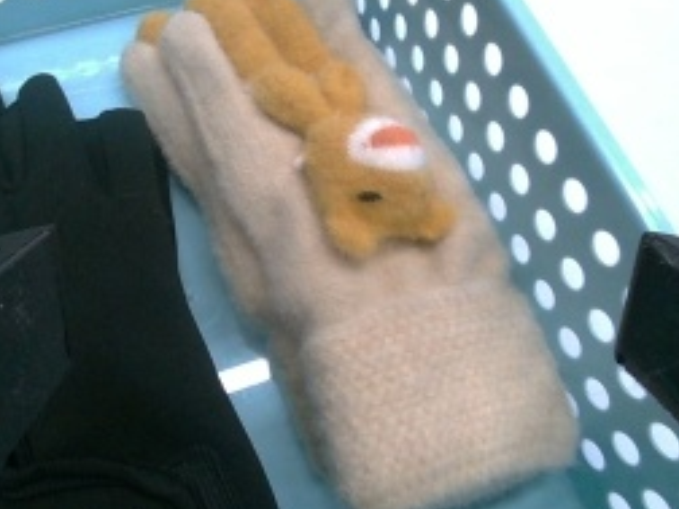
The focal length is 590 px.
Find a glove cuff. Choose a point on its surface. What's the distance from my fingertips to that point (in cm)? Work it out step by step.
Where the fingertips would meet: at (333, 241), depth ≈ 10.8 cm
Glove cuff: at (440, 421), depth ≈ 14.4 cm
Ahead = object depth - fingertip depth = 14.4 - 10.8 = 3.6 cm
Right of the fingertips ≈ 2.8 cm
Down from the fingertips ≈ 4.3 cm
Distance = sqrt(ahead^2 + right^2 + down^2) = sqrt(3.6^2 + 2.8^2 + 4.3^2) = 6.3 cm
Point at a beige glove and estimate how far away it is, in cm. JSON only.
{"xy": [418, 381], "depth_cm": 14.7}
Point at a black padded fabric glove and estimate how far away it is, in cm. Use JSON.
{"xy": [130, 504], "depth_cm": 14.5}
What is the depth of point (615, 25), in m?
0.264
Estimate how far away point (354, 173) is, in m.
0.156
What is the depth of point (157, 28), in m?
0.226
